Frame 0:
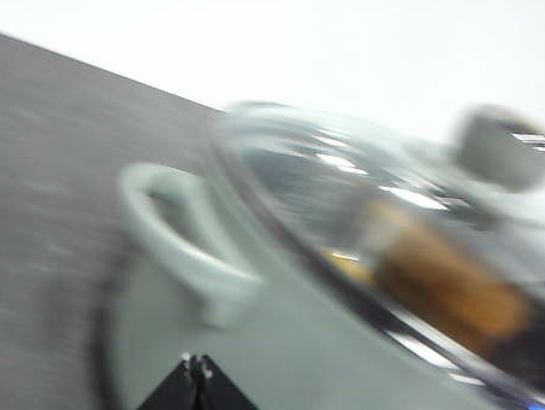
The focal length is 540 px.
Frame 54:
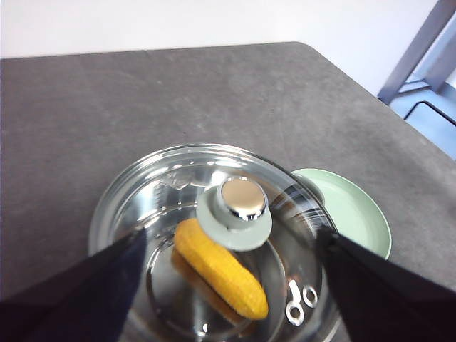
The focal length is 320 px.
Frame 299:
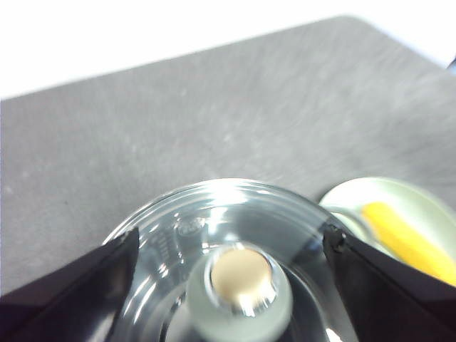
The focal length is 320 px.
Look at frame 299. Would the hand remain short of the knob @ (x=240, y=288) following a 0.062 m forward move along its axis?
no
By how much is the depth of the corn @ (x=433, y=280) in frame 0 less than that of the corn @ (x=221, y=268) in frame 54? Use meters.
0.062
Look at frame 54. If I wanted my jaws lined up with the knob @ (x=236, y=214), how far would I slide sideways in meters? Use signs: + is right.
0.002
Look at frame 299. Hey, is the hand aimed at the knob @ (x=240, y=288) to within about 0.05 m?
no
